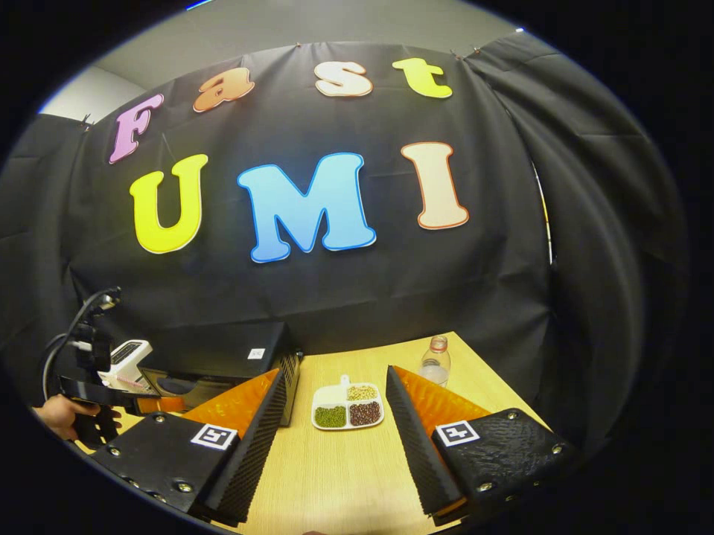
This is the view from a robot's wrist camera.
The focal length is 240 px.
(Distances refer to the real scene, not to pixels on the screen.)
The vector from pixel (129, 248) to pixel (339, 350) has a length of 794 millimetres.
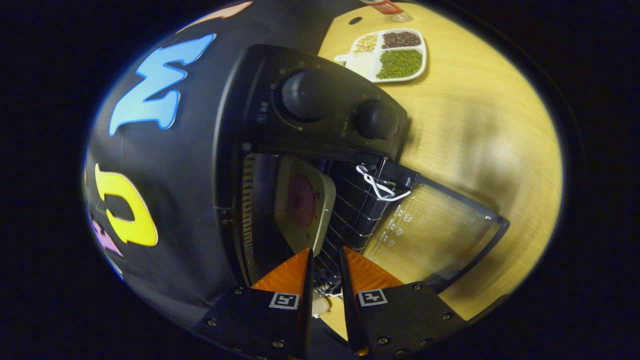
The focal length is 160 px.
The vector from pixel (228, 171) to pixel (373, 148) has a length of 120 millimetres.
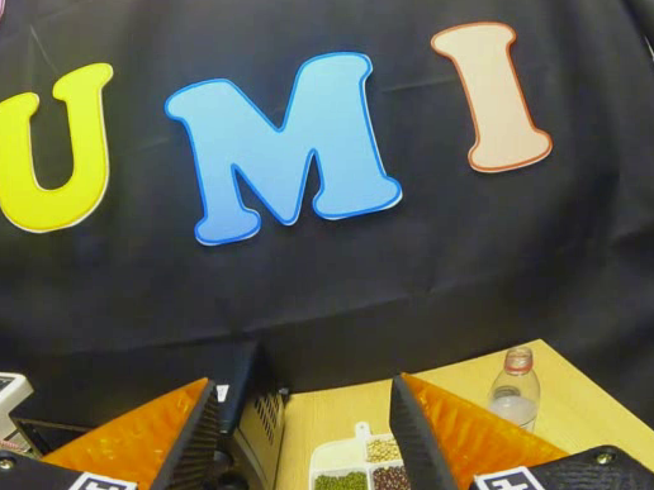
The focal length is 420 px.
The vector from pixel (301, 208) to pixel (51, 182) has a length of 467 millimetres.
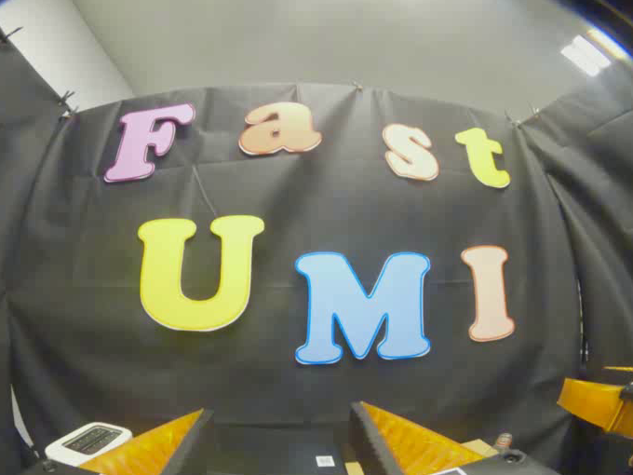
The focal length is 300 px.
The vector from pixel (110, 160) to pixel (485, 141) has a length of 1339 millimetres.
